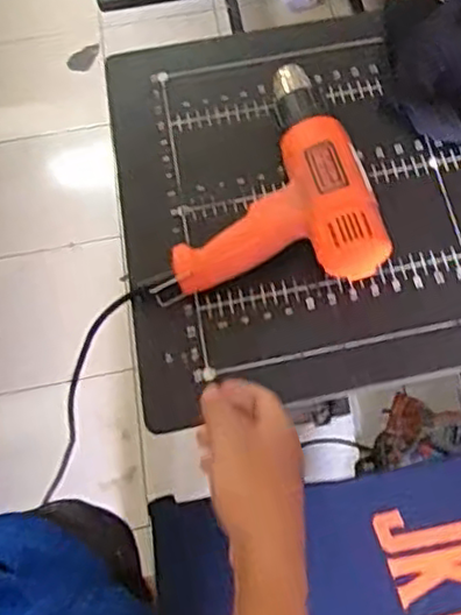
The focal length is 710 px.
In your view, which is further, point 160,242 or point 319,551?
point 160,242

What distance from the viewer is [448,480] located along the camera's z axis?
1.927ft

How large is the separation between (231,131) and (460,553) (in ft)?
1.496

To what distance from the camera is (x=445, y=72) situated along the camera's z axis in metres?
0.712

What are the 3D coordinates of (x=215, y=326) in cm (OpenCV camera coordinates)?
(-1.2, 1.4, 65.8)

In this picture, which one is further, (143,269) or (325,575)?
(143,269)

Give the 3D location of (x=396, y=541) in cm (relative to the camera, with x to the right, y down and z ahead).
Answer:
(13.2, 18.0, 58.5)

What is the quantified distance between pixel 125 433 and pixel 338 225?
1051mm

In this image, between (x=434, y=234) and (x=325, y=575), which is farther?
(x=434, y=234)

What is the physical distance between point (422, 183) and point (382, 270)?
10.2 centimetres

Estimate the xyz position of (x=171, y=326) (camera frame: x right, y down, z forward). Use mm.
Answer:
(-52, 14, 657)

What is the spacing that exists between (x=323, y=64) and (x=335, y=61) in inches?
0.57

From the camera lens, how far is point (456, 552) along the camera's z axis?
1.897 feet

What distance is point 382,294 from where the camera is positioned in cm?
65.0

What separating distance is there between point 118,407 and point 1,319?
15.75 inches

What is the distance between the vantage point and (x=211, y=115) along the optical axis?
72.9cm

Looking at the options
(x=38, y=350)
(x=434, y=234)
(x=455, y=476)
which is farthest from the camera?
(x=38, y=350)

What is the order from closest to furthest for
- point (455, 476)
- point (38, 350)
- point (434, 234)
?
point (455, 476), point (434, 234), point (38, 350)

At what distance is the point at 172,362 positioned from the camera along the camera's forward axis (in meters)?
0.647

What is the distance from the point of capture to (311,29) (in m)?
0.750

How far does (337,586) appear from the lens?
22.99 inches

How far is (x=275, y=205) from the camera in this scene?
2.078ft

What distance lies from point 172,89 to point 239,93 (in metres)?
0.074
